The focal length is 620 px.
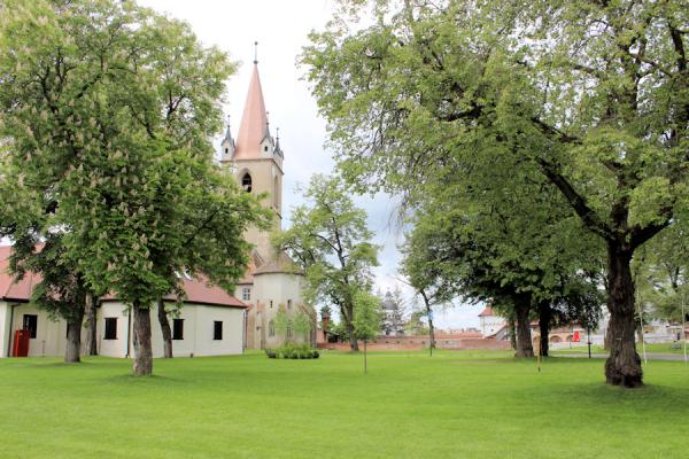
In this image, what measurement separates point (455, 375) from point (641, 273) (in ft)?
97.6

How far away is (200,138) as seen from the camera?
2328 cm

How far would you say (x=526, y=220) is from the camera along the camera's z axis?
1709cm

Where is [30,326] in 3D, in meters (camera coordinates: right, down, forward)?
(-19.78, 6.11, 39.09)

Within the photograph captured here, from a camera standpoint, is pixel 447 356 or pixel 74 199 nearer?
pixel 74 199

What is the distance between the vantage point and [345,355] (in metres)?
50.1

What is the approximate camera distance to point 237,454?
8508 mm

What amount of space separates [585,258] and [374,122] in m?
13.4

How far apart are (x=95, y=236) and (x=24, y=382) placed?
4.86m

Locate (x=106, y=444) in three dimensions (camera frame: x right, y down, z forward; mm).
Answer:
(-3487, 3151, 9086)

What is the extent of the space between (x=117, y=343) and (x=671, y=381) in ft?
113

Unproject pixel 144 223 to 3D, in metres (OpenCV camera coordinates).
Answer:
(-6.09, -0.19, 18.86)

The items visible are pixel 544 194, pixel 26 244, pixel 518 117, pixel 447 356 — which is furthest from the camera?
pixel 447 356

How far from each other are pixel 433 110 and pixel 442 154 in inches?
52.2

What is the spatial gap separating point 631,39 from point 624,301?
22.2ft

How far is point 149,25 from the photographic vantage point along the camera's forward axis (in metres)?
21.2

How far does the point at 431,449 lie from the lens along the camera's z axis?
8992 millimetres

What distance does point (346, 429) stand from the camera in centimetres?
1066

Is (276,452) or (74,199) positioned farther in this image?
(74,199)

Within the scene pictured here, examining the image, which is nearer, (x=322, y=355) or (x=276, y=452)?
(x=276, y=452)

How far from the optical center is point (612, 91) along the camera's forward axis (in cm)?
1464

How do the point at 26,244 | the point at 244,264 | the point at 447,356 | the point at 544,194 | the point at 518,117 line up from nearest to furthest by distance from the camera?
1. the point at 518,117
2. the point at 544,194
3. the point at 244,264
4. the point at 26,244
5. the point at 447,356

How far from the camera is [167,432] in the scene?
1020 cm
